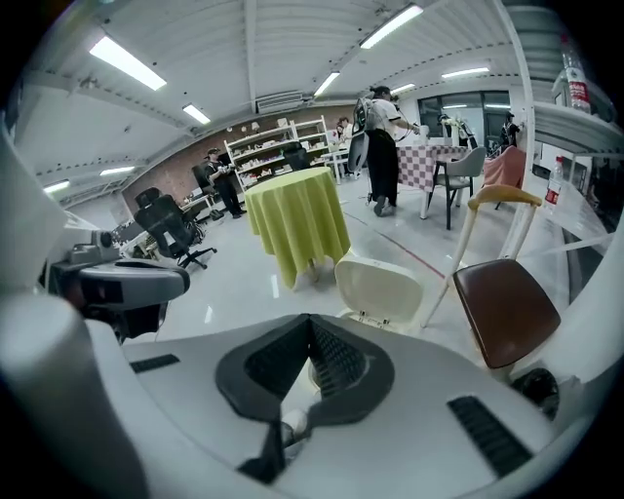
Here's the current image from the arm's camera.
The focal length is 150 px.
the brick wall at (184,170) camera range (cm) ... 339
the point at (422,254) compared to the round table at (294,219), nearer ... round table at (294,219)
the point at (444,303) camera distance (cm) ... 65
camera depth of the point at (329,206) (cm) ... 82
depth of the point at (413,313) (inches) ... 10
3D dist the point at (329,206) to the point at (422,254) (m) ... 0.86
